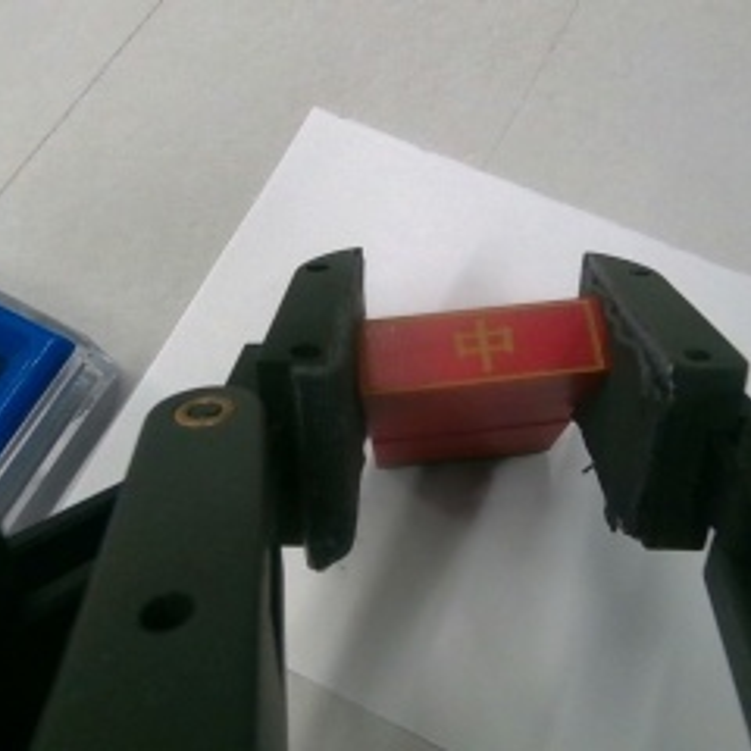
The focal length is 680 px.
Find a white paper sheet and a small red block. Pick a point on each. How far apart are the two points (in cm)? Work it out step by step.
White paper sheet: at (502, 627), depth ≈ 11.5 cm
Small red block: at (477, 377), depth ≈ 9.5 cm
Difference in the image plane ≈ 4.3 cm
Depth difference = 11.5 - 9.5 = 2.0 cm
Straight-line distance = sqrt(difference in the image plane^2 + depth difference^2) = sqrt(4.3^2 + 2.0^2) = 4.7 cm
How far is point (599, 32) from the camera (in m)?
0.158
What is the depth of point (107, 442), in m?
0.127
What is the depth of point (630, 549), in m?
0.119
